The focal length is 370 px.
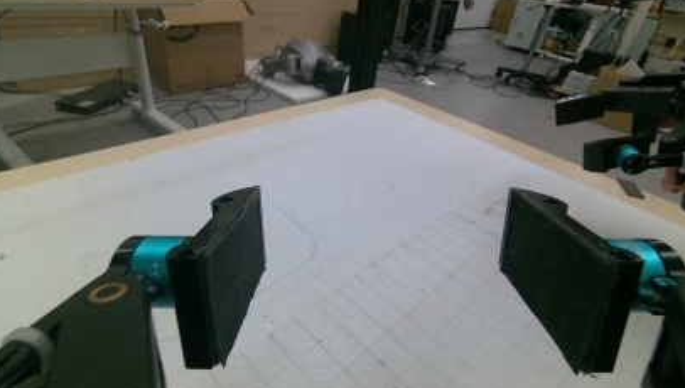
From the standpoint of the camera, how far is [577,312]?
7.2 centimetres

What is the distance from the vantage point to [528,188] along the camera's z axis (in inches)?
16.56

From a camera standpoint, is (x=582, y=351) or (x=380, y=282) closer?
(x=582, y=351)

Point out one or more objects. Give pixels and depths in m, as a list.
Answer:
- mat [360,161]: 0.431 m

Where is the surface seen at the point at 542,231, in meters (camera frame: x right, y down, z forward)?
(0.047, 0.009, 0.085)

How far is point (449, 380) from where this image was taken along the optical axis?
0.711ft

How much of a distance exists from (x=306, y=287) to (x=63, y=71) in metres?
1.82

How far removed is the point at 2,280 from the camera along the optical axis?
0.24m

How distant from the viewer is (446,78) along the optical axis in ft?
10.53

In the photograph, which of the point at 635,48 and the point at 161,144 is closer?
the point at 161,144

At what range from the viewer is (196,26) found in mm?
2134

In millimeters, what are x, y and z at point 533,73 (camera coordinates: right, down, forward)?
(1706, -1076, 3221)

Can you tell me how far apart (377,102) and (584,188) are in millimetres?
327

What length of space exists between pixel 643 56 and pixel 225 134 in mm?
3926

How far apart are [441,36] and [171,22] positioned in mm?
2786

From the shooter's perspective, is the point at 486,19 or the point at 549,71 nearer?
the point at 549,71

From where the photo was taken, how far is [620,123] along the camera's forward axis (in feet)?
8.36

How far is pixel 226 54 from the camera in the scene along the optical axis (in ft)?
7.71
